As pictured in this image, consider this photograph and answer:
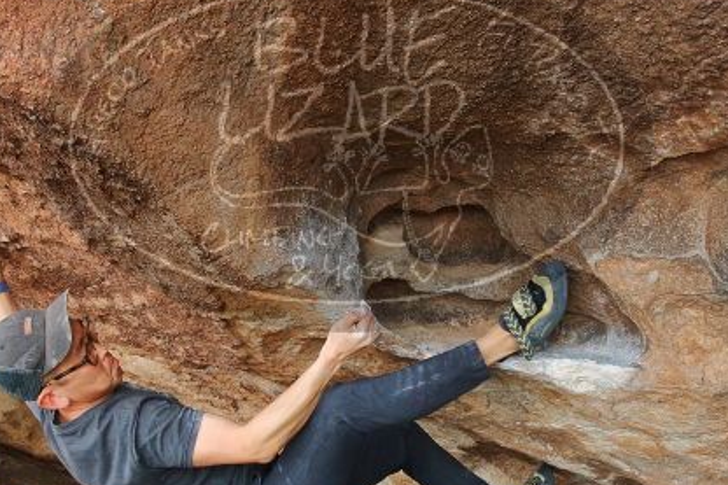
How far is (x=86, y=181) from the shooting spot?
2.48 meters

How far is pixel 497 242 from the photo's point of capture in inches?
119

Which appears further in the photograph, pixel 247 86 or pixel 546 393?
pixel 546 393

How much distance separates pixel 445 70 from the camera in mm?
2239

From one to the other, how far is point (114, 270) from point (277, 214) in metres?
0.72

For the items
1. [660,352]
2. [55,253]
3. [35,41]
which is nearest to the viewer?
[35,41]

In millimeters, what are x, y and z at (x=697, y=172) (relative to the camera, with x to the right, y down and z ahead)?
(825, -170, 2298)

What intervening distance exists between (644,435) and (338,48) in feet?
4.81

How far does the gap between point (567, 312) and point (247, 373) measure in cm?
118

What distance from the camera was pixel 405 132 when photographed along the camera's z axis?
8.17 feet

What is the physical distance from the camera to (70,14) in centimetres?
208

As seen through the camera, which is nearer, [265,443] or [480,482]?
[265,443]

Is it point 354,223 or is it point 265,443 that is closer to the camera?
point 265,443

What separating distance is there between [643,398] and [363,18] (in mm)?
1340

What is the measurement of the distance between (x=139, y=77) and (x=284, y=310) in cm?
93

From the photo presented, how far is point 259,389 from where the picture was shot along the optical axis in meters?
3.37

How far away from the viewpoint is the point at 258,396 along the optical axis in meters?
3.43

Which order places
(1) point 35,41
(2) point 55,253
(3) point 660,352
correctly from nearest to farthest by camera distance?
(1) point 35,41, (3) point 660,352, (2) point 55,253

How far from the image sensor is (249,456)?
2.34 metres

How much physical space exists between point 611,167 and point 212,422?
1234 millimetres

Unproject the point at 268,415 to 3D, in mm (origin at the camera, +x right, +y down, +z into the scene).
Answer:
(-246, 447, 2315)

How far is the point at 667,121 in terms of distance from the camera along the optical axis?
7.21 feet

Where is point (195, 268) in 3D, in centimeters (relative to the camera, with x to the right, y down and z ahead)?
(-49, 8, 265)
